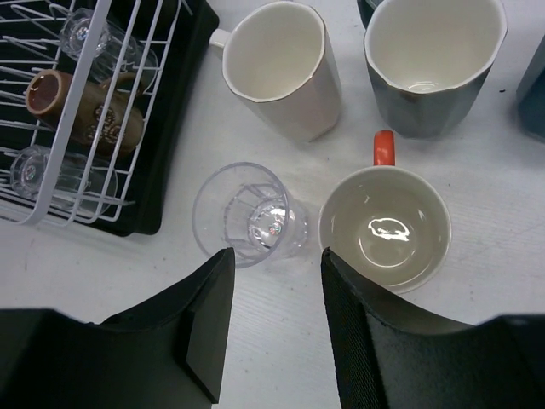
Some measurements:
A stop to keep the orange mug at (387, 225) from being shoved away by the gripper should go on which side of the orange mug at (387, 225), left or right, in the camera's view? Right
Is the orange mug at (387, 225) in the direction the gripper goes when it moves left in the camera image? No
